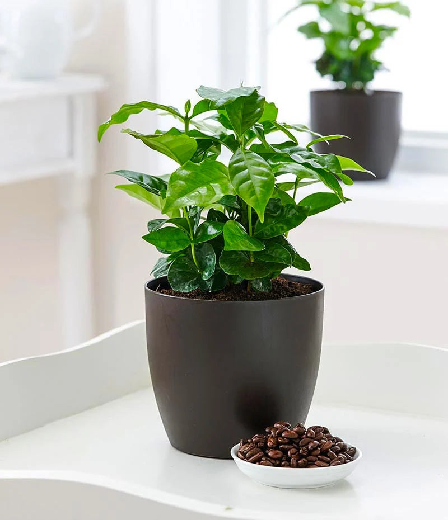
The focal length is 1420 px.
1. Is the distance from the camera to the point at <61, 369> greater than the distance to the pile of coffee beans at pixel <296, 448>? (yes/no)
Yes.
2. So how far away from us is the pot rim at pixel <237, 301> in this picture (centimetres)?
101.2 cm.
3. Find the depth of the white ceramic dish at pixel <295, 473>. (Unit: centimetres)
97.1 cm.
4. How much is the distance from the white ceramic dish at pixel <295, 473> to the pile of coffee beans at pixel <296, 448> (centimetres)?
2.5 cm.
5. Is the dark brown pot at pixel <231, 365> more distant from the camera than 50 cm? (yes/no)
Yes.
